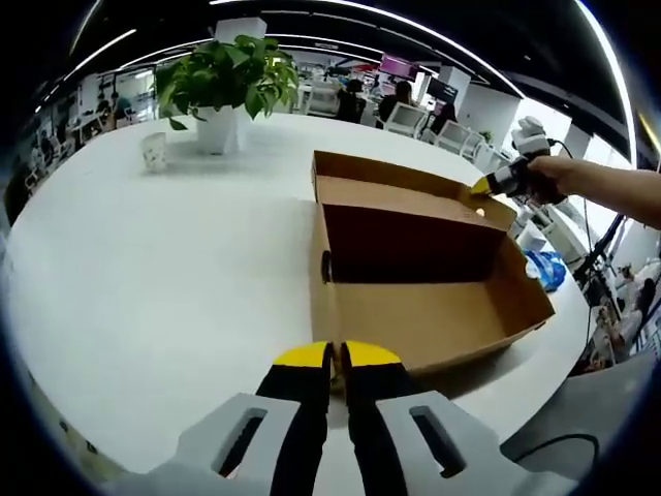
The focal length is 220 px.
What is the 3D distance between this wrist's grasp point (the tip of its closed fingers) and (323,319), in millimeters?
22

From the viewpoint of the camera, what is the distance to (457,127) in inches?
96.45

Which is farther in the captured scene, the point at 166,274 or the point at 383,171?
the point at 383,171

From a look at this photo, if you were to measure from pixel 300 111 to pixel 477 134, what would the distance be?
9.717 feet

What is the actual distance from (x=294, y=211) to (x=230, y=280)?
15.7cm

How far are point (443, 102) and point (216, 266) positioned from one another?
168.73 inches

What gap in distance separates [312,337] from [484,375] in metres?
0.220

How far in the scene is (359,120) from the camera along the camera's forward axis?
2.424 metres

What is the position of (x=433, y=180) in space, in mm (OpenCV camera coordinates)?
(166, -115, 343)

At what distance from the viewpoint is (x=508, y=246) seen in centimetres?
25.4

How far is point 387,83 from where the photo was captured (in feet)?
8.970

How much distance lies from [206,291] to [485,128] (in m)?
6.683

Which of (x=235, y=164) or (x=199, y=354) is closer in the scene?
(x=199, y=354)

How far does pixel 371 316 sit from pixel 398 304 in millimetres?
37

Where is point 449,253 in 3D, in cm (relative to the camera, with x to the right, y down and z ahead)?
(15.1, 1.0, 26.8)

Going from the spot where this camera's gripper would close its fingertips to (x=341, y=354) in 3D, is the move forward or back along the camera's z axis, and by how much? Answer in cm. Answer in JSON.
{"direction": "back", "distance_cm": 2.1}

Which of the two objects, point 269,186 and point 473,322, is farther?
point 269,186

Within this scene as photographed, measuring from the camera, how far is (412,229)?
0.233 metres

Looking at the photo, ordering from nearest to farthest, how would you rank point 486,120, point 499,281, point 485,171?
point 499,281 < point 485,171 < point 486,120

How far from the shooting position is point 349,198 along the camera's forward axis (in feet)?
0.840

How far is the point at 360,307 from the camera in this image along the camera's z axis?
0.711 ft

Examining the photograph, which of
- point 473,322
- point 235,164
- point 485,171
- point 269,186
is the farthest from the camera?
point 485,171

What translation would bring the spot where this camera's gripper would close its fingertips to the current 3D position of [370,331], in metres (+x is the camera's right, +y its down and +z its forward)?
(0.033, 0.031, 0.073)

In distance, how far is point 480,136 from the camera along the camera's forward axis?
2.896m

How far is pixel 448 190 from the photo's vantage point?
14.02 inches

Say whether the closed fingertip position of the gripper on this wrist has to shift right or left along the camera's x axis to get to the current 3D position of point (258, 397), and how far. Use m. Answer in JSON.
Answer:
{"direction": "left", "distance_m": 0.025}

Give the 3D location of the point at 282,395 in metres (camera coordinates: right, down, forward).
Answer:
(-0.021, 0.055, 0.065)
